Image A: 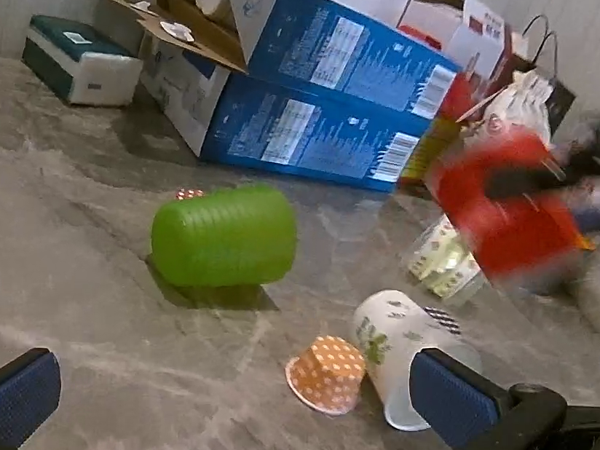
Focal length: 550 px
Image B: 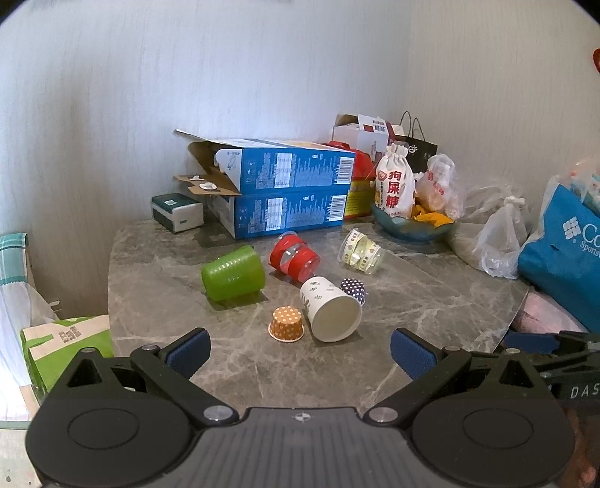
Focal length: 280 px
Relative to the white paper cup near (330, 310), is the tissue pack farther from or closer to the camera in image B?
farther
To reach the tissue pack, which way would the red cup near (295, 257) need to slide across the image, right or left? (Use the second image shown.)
left
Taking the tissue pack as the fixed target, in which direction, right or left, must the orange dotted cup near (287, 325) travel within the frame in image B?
left
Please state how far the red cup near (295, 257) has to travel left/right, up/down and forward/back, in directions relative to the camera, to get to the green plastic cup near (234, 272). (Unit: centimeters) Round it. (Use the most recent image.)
left 9, down 2, back 6
